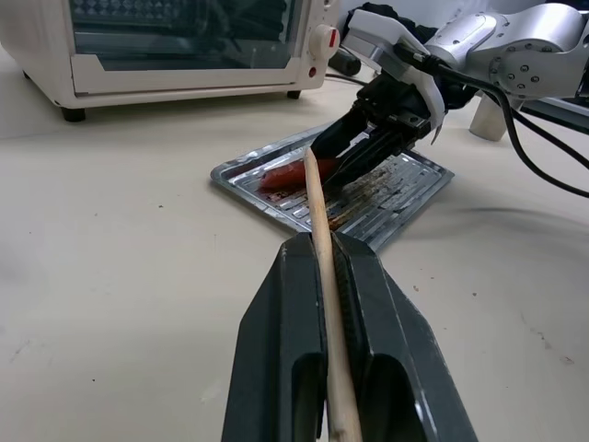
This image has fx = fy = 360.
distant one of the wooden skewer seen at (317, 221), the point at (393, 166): The point at (393, 166).
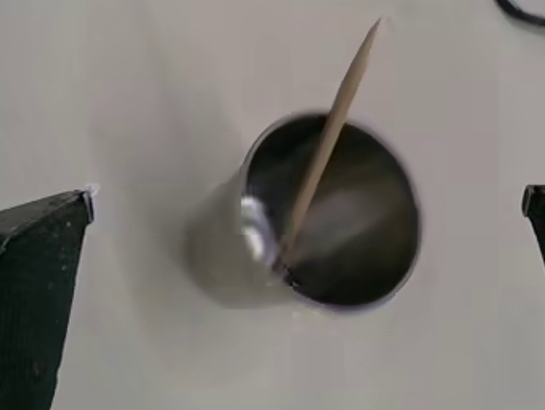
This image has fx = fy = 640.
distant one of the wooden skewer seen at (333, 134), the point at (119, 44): The point at (119, 44).
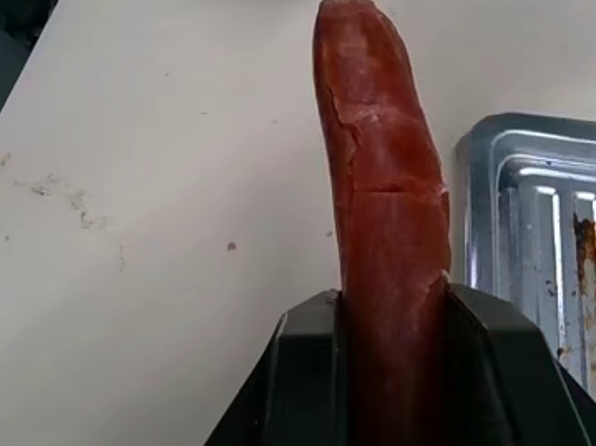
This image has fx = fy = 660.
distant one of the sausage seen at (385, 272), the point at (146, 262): The point at (146, 262).
